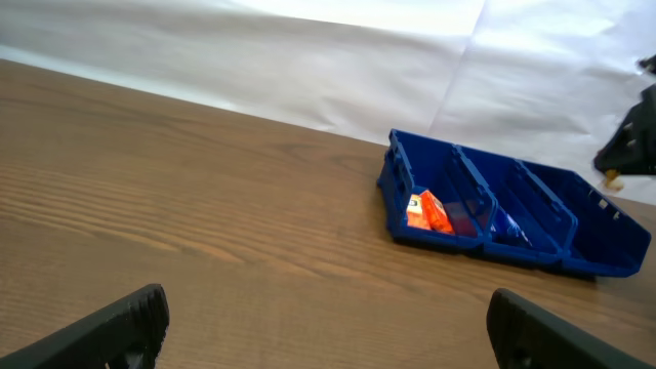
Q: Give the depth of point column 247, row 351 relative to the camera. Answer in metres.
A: It's 0.248 m away.
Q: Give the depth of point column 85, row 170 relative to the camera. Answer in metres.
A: It's 0.379 m away.
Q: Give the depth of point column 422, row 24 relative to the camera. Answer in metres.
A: It's 0.510 m away.
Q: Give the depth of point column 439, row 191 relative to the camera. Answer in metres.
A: It's 0.479 m away.
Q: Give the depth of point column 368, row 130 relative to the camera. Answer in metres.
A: It's 0.605 m away.
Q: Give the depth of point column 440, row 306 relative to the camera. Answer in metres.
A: It's 0.327 m away.
